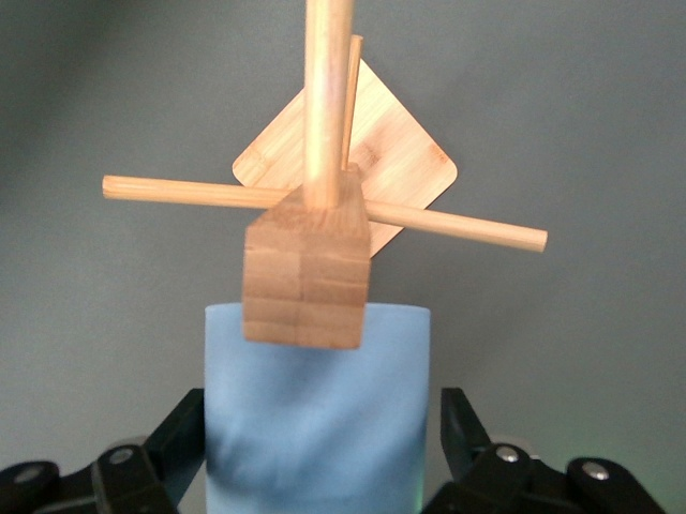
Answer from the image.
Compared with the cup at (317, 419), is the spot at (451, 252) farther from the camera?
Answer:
Yes.
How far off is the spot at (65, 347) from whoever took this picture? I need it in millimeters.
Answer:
Around 466 mm.
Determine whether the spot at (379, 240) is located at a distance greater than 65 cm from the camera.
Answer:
No.
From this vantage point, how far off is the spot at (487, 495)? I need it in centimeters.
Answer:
Around 8.7 cm.
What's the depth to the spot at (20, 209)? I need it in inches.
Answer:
Around 16.7 in.
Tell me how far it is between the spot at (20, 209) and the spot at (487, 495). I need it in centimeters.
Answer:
Around 50.9 cm.
